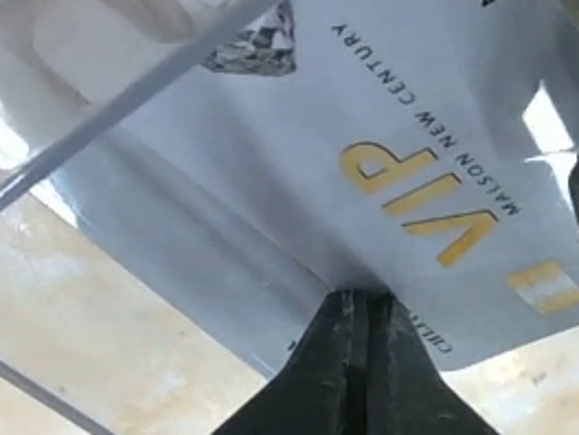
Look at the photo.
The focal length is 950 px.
[request] How far into the scene is the spot at [139, 271], counting from the camera?
[reply] 158 mm
[request] How far does the spot at [220, 67] lie from the point of view of this shot?
[reply] 128 mm
[request] distance from camera to the silver VIP card near [430, 146]?
[reply] 135 mm
[request] Which one's further back, the spot at [516, 420] or the spot at [389, 25]?
[reply] the spot at [516, 420]
[request] Can you tell how far the spot at [516, 264] is from the camera?
[reply] 148 mm
[request] How far is the spot at [229, 231] from me, looking through this camera?
[reply] 146 mm
[request] Estimate the camera's range to the spot at [75, 255].
[reply] 157 mm
[request] In three-dimensional space, how far apart are the spot at [516, 264] and the silver VIP card near [430, 146]?
[reply] 26 mm
